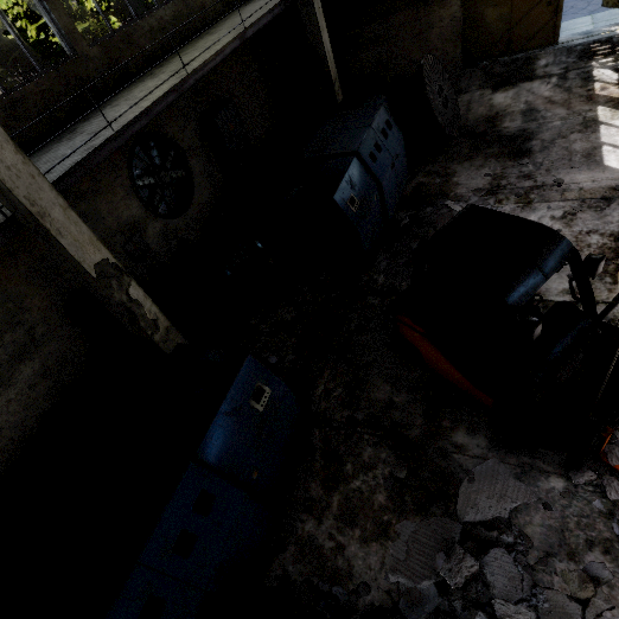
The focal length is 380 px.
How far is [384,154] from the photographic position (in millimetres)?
8661

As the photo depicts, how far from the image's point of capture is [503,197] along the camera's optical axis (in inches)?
330

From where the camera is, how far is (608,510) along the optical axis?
4227 mm

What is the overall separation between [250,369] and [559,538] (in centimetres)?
400

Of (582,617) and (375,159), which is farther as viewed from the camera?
(375,159)

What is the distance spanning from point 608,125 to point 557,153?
134cm

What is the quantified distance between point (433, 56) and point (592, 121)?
157 inches

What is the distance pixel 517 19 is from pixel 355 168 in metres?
9.49

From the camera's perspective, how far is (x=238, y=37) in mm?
8766

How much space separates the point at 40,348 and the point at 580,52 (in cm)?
1628

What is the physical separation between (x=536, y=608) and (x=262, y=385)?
12.4ft

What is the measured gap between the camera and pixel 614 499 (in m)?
4.24

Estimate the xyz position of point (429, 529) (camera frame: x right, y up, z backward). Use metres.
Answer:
(1.45, -2.68, -4.57)

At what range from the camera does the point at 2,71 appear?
14577mm

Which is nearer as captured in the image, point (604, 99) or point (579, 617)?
point (579, 617)

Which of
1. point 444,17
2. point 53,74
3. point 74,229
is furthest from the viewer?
point 444,17

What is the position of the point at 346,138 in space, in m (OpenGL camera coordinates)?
(0.78, 3.71, -8.46)

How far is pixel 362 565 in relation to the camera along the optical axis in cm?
452

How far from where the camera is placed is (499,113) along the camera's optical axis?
1085cm

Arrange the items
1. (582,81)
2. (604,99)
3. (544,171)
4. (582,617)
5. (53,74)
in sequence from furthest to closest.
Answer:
1. (582,81)
2. (604,99)
3. (544,171)
4. (53,74)
5. (582,617)

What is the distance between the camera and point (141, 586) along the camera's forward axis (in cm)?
348

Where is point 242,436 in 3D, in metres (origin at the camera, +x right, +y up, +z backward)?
(-0.86, -1.62, -4.70)
